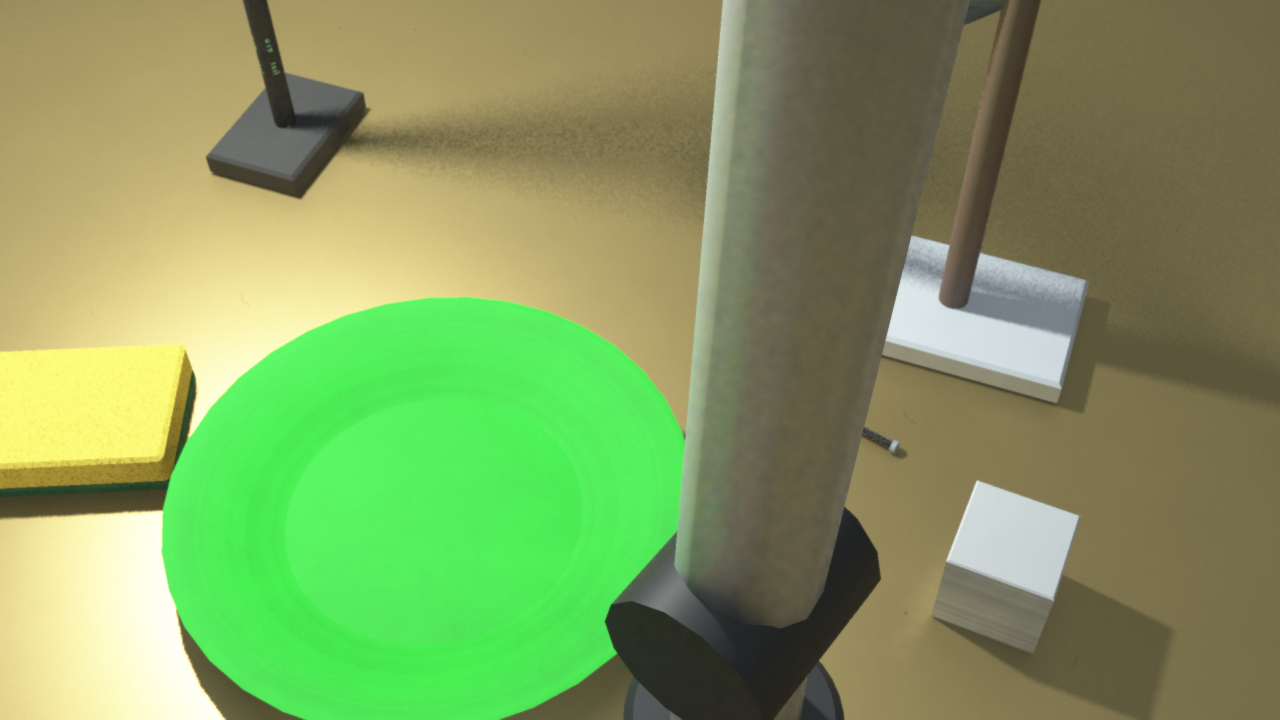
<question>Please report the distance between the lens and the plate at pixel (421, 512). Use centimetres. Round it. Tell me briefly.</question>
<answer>That's 68 cm.</answer>
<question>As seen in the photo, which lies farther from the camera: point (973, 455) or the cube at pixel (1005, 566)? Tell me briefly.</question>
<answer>It would be point (973, 455).</answer>
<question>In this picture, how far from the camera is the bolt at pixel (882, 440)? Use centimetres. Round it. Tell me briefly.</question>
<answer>Approximately 70 cm.</answer>
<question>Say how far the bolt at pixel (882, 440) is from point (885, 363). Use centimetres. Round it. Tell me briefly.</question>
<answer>About 5 cm, straight-line.</answer>
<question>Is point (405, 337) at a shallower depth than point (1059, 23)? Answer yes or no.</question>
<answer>yes</answer>
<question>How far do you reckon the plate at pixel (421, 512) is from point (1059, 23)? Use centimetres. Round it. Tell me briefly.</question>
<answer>Approximately 52 cm.</answer>
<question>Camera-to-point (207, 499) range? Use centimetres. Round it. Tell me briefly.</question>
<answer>That's 67 cm.</answer>
